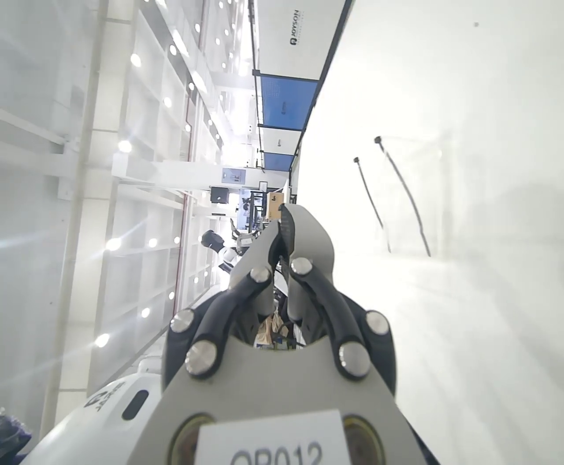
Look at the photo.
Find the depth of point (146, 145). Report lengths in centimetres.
581.4 centimetres
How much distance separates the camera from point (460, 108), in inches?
5.2 inches
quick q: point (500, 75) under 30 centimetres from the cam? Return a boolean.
True
